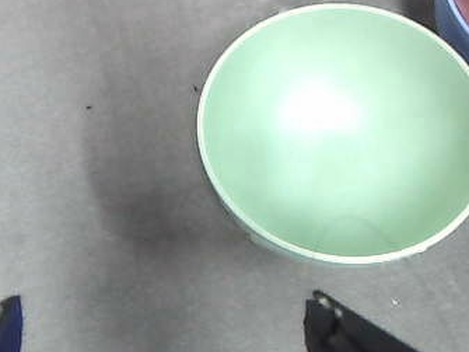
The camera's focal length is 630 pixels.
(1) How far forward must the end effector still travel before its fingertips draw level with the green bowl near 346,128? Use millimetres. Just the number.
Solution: 268
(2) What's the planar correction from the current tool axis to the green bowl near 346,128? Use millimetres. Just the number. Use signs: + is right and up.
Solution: (112, -33)
